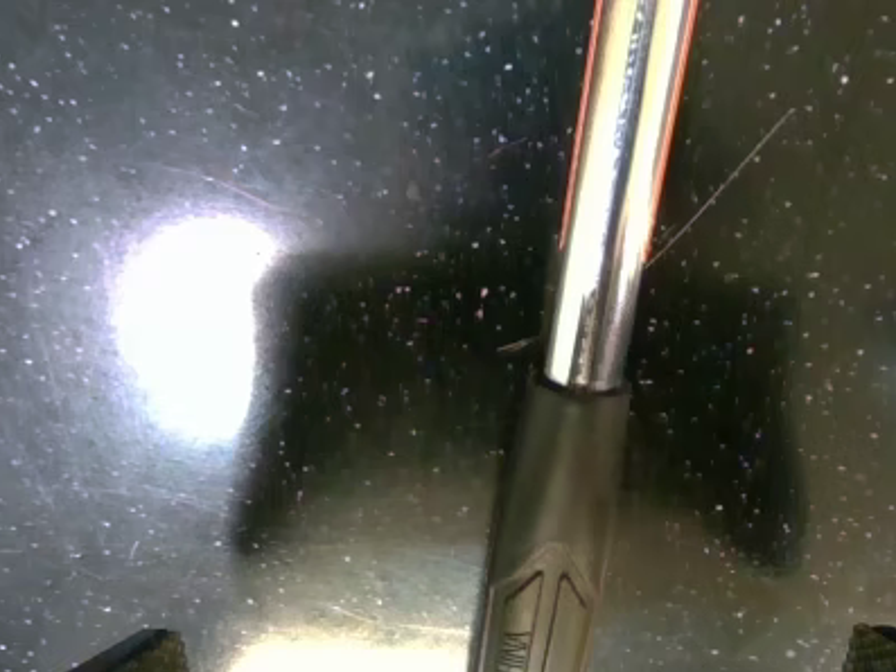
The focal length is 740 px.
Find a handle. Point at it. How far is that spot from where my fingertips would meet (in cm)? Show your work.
Where the fingertips would meet: pixel (519, 640), depth ≈ 9.9 cm
Handle: pixel (558, 508), depth ≈ 8.9 cm
Forward = object depth − fingertip depth = 8.9 − 9.9 = -1.0 cm
Right of the fingertips ≈ 0.5 cm
Down from the fingertips ≈ -1.9 cm
Total distance = √(forward² + right² + down²) = √((-1.0)² + 0.5² + (-1.9)²) = 2.2 cm
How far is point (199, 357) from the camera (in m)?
0.096
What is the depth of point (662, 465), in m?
0.101
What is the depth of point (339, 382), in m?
0.097
